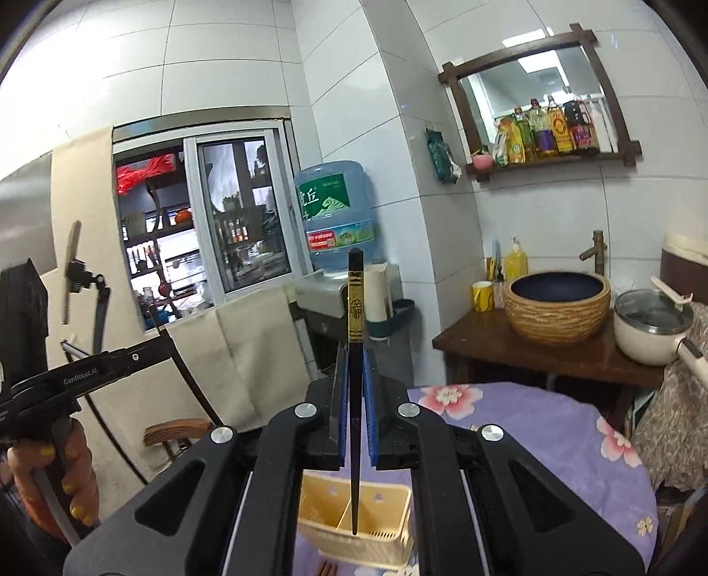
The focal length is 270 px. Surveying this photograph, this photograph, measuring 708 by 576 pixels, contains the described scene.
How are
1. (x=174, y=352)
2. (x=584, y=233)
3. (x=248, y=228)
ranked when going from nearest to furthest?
(x=174, y=352) → (x=584, y=233) → (x=248, y=228)

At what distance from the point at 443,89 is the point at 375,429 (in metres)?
1.35

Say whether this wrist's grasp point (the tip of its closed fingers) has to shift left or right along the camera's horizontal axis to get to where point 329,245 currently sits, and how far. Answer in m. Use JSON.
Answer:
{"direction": "left", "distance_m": 0.084}

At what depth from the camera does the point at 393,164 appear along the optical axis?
0.89 m

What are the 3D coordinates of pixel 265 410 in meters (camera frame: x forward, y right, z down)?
(1.058, -0.386, 0.545)

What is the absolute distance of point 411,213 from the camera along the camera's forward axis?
2.954 feet

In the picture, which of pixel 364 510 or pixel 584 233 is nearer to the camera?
pixel 364 510

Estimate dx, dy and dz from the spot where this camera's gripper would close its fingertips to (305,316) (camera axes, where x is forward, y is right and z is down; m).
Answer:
(0.983, -0.200, 0.089)

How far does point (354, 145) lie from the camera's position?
100.2 cm

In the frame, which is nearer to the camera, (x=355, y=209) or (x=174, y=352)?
(x=174, y=352)

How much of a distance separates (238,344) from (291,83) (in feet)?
4.05

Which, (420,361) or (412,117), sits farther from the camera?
(420,361)

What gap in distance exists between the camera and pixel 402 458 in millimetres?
63

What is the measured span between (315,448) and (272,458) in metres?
0.01

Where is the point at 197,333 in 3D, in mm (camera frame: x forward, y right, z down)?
(893, -586, 179)

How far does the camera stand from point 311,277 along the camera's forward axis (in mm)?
1095

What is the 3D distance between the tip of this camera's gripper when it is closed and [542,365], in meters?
0.71

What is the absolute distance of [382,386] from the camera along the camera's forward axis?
91 millimetres

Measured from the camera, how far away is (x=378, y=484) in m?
0.25

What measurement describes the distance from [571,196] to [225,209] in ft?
4.55

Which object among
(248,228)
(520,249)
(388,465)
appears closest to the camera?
(388,465)

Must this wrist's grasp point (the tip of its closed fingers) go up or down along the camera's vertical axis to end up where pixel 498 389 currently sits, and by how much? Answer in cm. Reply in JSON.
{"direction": "down", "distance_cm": 20.8}

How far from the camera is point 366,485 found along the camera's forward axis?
0.25 meters

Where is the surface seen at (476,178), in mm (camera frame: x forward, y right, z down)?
(1022, 527, -462)

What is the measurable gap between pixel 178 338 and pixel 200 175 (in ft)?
2.07

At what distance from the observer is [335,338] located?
99.7 centimetres

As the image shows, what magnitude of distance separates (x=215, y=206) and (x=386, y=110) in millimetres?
769
